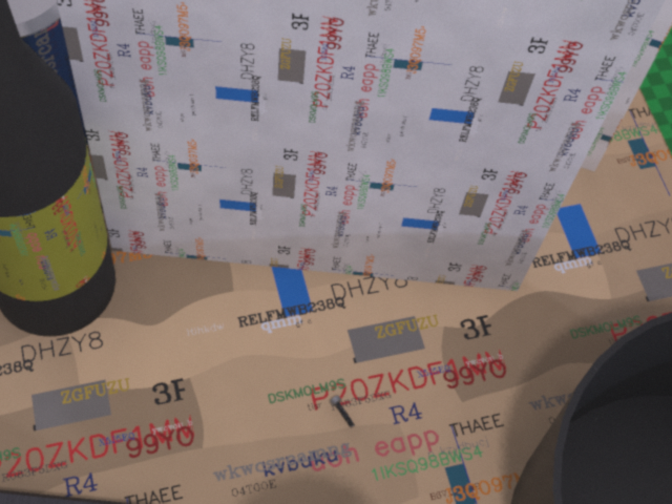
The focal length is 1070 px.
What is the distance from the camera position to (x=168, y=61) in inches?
15.90

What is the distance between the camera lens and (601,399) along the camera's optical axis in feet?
1.660

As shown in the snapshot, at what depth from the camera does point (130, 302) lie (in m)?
0.529

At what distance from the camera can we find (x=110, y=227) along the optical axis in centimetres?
52.0

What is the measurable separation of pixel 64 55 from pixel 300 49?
0.511ft

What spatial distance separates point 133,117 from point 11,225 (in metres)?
0.066

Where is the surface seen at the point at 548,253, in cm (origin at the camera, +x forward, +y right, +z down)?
(56.1, 11.0, 0.1)

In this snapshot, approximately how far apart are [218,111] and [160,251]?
129 mm

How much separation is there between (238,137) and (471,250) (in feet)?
0.442

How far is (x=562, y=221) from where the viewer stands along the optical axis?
0.571 m

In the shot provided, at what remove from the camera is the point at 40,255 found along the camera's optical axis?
0.447 metres

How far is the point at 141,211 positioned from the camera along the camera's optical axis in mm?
504

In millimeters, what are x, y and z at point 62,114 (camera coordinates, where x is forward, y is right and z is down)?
(401, -103, -52)

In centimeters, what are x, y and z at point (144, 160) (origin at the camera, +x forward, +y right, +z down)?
(46.5, -8.4, -4.0)

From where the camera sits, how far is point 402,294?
1.781ft

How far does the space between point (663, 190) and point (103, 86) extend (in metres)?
0.316

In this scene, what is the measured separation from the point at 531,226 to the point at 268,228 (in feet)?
0.402

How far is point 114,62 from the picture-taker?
1.334 ft
